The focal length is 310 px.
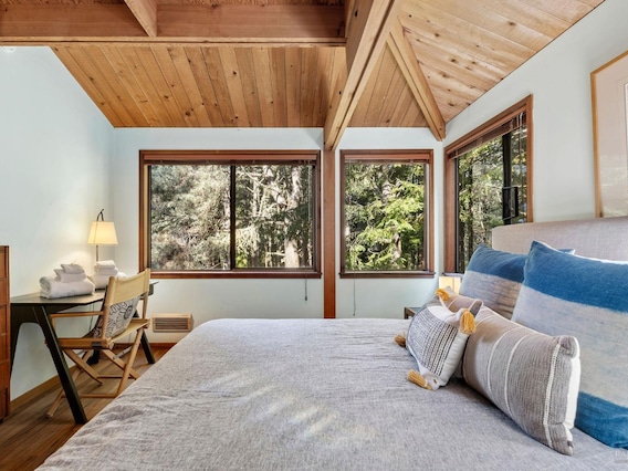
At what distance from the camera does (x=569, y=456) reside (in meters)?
0.75

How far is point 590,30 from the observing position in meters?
1.62

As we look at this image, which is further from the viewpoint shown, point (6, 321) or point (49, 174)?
point (49, 174)

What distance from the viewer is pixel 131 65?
2554 millimetres

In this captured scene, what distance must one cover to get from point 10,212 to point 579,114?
3.52 metres

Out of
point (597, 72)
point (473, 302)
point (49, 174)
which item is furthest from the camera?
point (49, 174)

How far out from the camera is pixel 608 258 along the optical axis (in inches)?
51.2

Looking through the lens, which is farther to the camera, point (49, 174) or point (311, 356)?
point (49, 174)

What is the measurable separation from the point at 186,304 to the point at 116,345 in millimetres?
842

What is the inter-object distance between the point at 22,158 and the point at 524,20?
11.0 ft

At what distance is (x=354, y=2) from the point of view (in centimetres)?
164

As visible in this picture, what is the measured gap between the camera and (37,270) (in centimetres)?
229

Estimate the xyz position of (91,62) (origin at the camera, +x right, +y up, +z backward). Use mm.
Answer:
(-1858, 1440, -2523)

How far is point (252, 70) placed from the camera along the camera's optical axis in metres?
2.67

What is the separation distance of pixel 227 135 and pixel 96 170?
1.32m

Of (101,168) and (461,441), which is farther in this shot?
(101,168)

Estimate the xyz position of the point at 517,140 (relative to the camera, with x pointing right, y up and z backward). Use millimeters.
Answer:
(1423, 662, -2268)

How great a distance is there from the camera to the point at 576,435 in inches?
32.8

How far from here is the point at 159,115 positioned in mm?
3089

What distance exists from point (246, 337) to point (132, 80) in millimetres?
2511

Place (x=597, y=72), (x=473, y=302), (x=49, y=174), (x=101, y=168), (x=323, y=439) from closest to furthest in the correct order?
(x=323, y=439)
(x=473, y=302)
(x=597, y=72)
(x=49, y=174)
(x=101, y=168)

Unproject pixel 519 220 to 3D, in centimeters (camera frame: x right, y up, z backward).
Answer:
(141, 10, -223)

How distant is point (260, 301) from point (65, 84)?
260 centimetres
